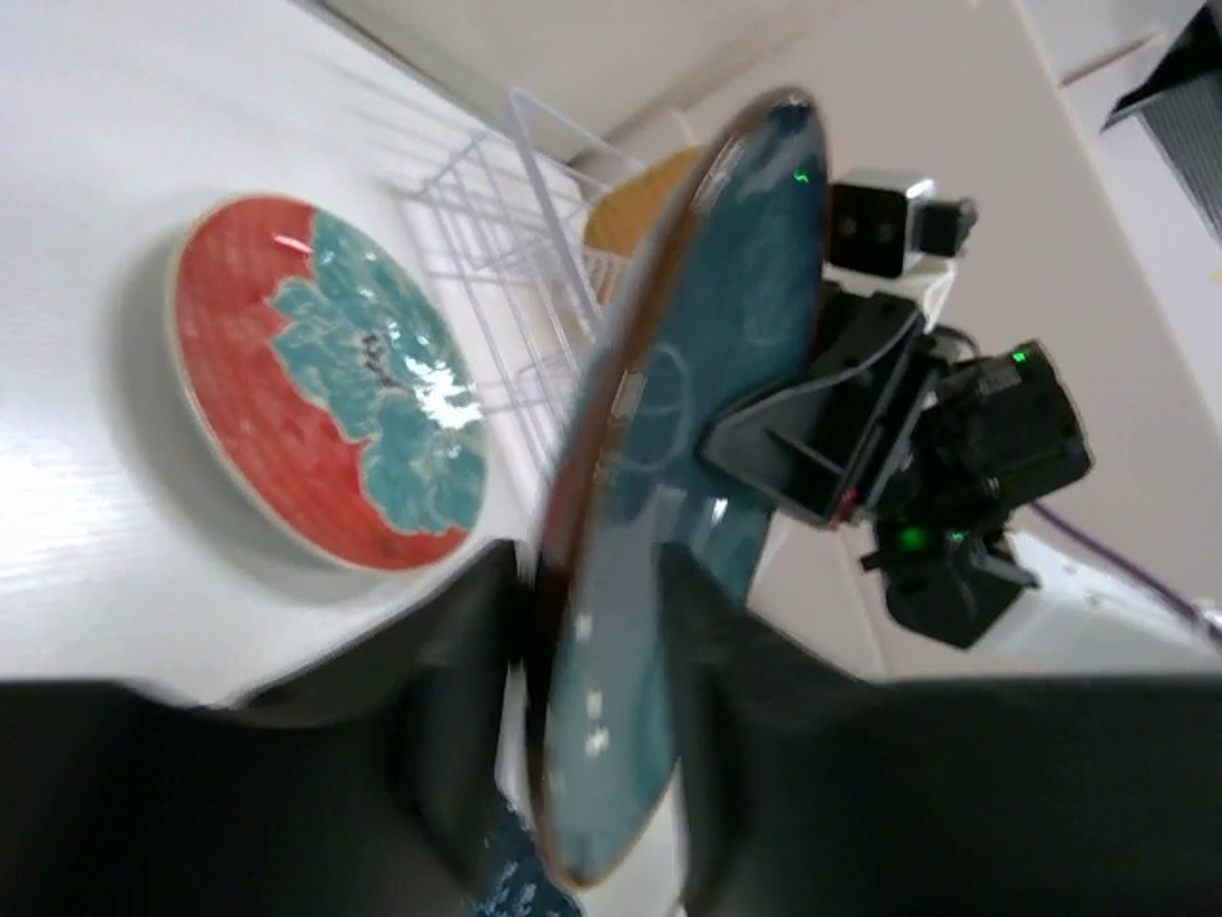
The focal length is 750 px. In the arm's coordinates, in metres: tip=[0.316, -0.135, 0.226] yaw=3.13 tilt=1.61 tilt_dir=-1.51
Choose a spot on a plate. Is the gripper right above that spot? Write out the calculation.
Plate: at (329, 386)
Where the gripper would land: (14, 776)
Error right in the picture: about 0.040 m
Error up in the picture: about 0.219 m
Picture right, in the arm's axes = (cos(yaw), sin(yaw)) = (cos(3.13), sin(3.13)) = (-1.000, 0.012)
Picture up, in the arm's axes = (-sin(yaw), cos(yaw)) = (-0.012, -1.000)
Move = error right * picture right + error up * picture up = 0.040 * (-1.000, 0.012) + 0.219 * (-0.012, -1.000) = (-0.043, -0.219) m
New position = tip + move = (0.316, -0.135) + (-0.043, -0.219) = (0.273, -0.354) m
Distance to move = sqrt((-0.043)^2 + (-0.219)^2) = 0.223 m
Lined up (within 0.02 m)? 0.223 >= 0.02, so no
